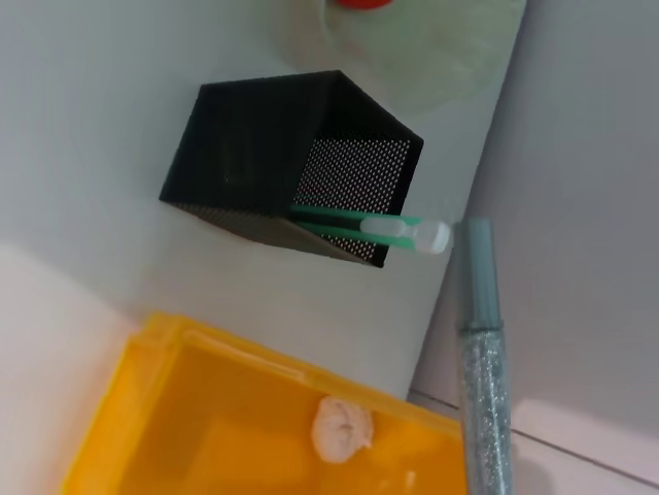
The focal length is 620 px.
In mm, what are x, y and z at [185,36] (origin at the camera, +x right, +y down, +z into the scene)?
(-82, -116, 342)

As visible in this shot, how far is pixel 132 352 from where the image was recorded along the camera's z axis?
0.307 meters

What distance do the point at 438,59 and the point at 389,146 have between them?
148 mm

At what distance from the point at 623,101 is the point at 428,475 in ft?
1.071

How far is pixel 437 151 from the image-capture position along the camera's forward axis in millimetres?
507

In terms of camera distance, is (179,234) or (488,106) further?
(488,106)

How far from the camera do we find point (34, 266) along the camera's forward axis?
0.301m

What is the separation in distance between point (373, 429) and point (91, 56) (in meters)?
0.294

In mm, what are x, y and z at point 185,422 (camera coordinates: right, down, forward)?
(-89, 102, 369)

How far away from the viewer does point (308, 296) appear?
429mm

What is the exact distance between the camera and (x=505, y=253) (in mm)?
526

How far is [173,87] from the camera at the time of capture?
0.340 metres

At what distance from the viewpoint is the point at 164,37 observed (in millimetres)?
334

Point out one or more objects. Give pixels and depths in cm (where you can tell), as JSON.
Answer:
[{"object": "pen", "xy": [485, 361]}, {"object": "holder", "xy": [278, 164], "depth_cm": 27.8}, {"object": "bin", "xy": [154, 423]}, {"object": "paper ball", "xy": [342, 429], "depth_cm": 42.8}]

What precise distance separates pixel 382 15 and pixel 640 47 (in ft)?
0.728

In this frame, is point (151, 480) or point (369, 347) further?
point (369, 347)

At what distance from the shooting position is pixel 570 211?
1.645ft

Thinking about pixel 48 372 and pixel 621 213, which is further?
pixel 621 213
